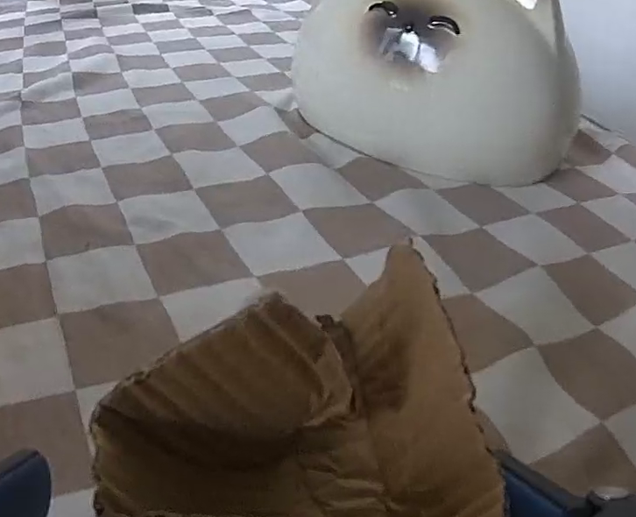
Point 440,59 or point 57,237, which one's closer?
point 57,237
How far is point 300,444 located from point 57,237? Measure in inches. Just the number.
6.8
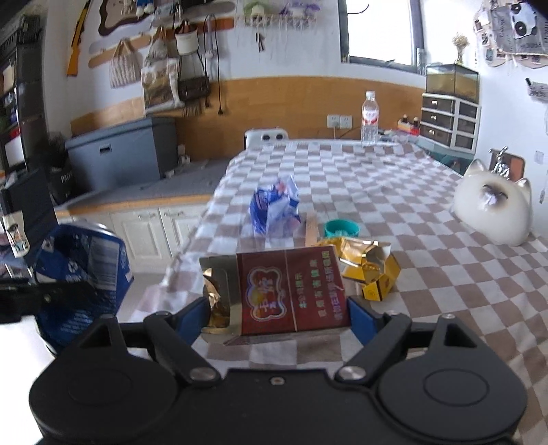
Point 206,143 or point 190,261, which one's closer?
point 190,261
How far is point 364,431 located from point 492,259? Measure in inches. Just the number.
14.9
